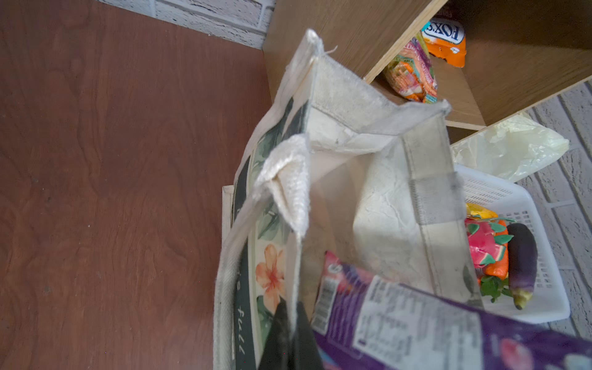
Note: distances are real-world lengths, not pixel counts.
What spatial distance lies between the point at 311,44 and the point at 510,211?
69.8 cm

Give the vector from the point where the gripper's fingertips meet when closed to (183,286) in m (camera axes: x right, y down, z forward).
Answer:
(-0.136, 0.061, 0.172)

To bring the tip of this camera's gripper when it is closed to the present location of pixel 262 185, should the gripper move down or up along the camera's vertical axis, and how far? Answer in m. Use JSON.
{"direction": "up", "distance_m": 0.054}

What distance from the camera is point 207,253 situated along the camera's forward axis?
28.7 cm

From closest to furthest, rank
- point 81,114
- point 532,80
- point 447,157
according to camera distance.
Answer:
point 447,157 < point 81,114 < point 532,80

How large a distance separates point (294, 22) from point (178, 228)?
323 mm

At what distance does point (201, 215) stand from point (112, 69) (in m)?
0.242

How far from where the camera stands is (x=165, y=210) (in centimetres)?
28.2

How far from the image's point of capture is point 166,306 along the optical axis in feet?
0.831

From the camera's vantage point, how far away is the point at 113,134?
0.283m

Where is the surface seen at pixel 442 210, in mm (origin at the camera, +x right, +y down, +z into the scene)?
(139, 15, 190)

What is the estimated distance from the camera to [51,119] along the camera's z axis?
261 mm

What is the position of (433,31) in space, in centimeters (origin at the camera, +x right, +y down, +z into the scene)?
(22.8, -24.2, 33.2)

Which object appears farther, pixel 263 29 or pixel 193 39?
pixel 263 29

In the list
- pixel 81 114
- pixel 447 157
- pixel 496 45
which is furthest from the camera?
pixel 496 45

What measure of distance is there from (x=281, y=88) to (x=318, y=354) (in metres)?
0.124

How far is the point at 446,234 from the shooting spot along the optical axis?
0.623ft

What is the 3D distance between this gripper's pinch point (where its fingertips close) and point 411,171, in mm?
170

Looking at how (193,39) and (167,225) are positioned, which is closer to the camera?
(167,225)

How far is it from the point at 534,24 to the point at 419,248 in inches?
14.95

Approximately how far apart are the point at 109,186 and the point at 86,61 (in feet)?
0.592

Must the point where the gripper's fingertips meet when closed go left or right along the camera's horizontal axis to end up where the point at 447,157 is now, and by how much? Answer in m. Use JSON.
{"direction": "right", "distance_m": 0.143}

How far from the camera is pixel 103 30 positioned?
318mm

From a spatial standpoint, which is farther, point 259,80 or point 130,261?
point 259,80

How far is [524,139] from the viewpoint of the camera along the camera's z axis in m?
0.513

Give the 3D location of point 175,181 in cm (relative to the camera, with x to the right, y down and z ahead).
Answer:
(-16.4, -1.6, 29.8)

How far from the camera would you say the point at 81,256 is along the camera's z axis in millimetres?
236
